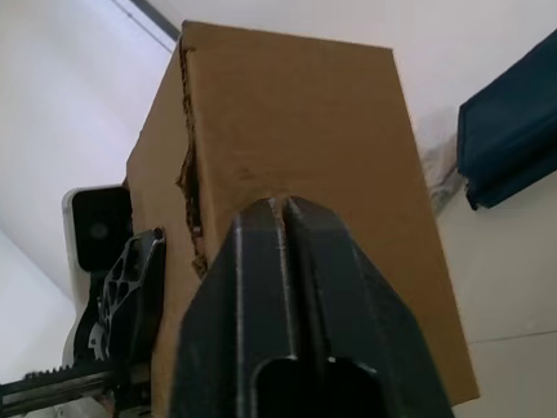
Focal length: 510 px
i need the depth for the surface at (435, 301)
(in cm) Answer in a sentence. The picture puts the surface at (435, 301) at a depth of 12.6 cm.
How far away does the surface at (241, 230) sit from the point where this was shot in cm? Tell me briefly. The surface at (241, 230) is at a depth of 7.8 cm.
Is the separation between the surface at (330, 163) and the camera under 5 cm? no
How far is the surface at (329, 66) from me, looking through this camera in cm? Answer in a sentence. The z-distance from the camera to the surface at (329, 66) is 13.3 cm.
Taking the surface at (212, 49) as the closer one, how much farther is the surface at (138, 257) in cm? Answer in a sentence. The extra depth of the surface at (138, 257) over the surface at (212, 49) is 5.0 cm.
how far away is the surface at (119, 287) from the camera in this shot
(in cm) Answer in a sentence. The distance from the camera to the surface at (119, 287) comes out to 18.6 cm.
